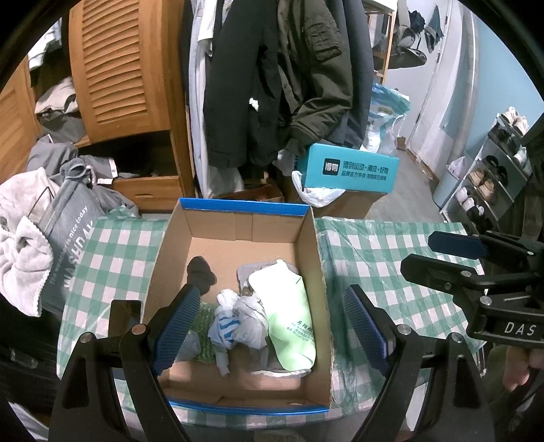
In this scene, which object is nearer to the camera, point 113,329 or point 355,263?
point 113,329

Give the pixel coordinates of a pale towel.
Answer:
(20, 258)

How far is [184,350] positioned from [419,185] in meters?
1.757

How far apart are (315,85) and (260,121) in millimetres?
195

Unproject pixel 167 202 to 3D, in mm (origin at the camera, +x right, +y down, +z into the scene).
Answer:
(-452, -119, 830)

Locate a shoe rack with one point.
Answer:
(492, 177)

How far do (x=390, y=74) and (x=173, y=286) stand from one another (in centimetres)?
190.9

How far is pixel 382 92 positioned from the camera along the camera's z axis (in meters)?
0.484

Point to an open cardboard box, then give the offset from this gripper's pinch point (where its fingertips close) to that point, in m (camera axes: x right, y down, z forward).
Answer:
[309, 272], offset (0.060, 0.032, 0.187)

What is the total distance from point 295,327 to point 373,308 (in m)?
0.210

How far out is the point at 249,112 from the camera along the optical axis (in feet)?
1.736

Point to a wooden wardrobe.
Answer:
(123, 68)

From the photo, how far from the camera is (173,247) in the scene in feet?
1.023

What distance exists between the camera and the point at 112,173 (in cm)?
69.1

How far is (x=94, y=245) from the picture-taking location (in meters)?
0.360

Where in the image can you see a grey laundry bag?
[67,244]

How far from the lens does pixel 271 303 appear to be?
10.99 inches

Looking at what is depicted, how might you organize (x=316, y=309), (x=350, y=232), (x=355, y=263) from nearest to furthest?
(x=316, y=309) → (x=355, y=263) → (x=350, y=232)

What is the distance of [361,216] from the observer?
815mm

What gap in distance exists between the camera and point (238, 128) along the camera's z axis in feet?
1.749

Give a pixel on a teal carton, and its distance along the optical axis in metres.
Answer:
(350, 170), 0.593 metres

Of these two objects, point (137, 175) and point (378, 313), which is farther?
point (137, 175)

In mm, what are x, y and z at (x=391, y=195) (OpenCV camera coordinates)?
(774, -216, 1169)
